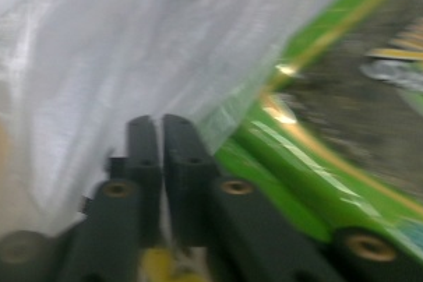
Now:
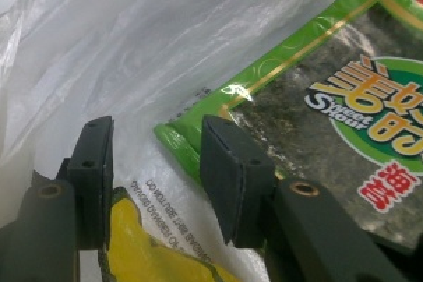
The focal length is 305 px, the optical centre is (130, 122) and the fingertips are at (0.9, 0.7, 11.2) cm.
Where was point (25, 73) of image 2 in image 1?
[46, 76]
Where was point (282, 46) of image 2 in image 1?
[331, 10]
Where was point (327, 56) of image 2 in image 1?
[388, 15]
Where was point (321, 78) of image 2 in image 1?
[381, 42]
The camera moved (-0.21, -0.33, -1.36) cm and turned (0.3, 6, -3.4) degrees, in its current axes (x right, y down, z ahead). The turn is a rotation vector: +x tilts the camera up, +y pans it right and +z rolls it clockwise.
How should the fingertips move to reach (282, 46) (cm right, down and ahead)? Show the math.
Match in image 1: (331, 10)
Lens distortion: small
Corrected for the turn = (331, 10) rotated by (-0.3, -6, 3.4) degrees = (293, 29)
Shift in y = 29 - 46 = -17 px
Pixels from centre = 29 - 122 = -93 px
Depth = (focal length * move down - pixels from centre * move ahead) / shift = (305 * (-0.33) - (-93) * (-1.36)) / (-17) = (-100.65 - 126.48) / (-17) = -227.13 / (-17) = 13.4 cm
Right of the camera = (x - centre x) * depth / focal length = (282 - 130) * 13.4 / 305 = 6.7 cm
Down from the camera = (y - centre y) * depth / focal length = (46 - 122) * 13.4 / 305 = -3.3 cm
From the fingertips = (right, down, depth) - fingertips = (6.7, -3.3, 13.4) - (0.9, 0.7, 11.2) = (5.8, -4.0, 2.2) cm
Between the fingers? no
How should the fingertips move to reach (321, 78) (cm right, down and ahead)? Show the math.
Match in image 1: (381, 42)
Lens distortion: small
Corrected for the turn = (381, 42) rotated by (-0.3, -6, 3.4) degrees = (335, 63)
Shift in y = 63 - 78 = -15 px
Pixels from centre = 63 - 122 = -59 px
Depth = (focal length * move down - pixels from centre * move ahead) / shift = (305 * (-0.33) - (-59) * (-1.36)) / (-15) = (-100.65 - 80.24) / (-15) = -180.89 / (-15) = 12.1 cm
Right of the camera = (x - centre x) * depth / focal length = (321 - 130) * 12.1 / 305 = 7.6 cm
Down from the camera = (y - centre y) * depth / focal length = (78 - 122) * 12.1 / 305 = -1.7 cm
From the fingertips = (right, down, depth) - fingertips = (7.6, -1.7, 12.1) - (0.9, 0.7, 11.2) = (6.7, -2.4, 0.9) cm
Between the fingers? no
